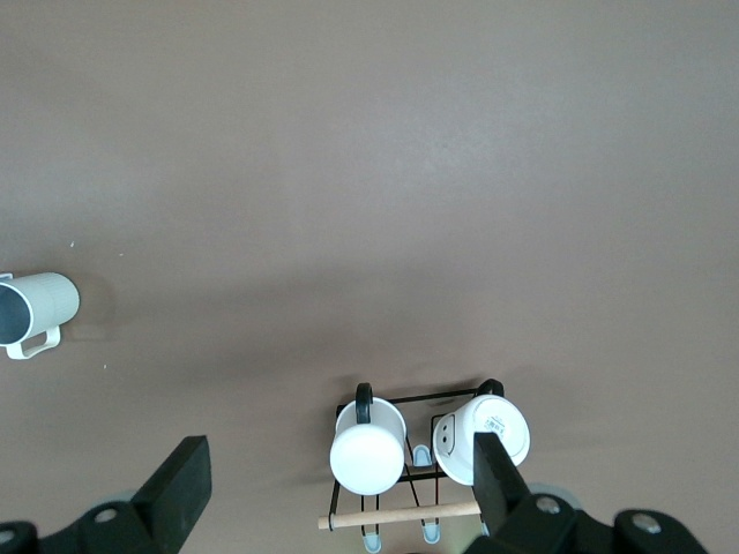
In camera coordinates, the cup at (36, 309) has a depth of 56 cm.
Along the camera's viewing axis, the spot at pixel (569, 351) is 64 cm out.
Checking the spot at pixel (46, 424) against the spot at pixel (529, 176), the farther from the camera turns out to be the spot at pixel (46, 424).
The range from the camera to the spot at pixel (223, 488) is 71 cm.
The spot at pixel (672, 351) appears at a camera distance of 64 cm.
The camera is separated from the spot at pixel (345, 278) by 63 cm.
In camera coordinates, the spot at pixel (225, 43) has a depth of 58 cm.
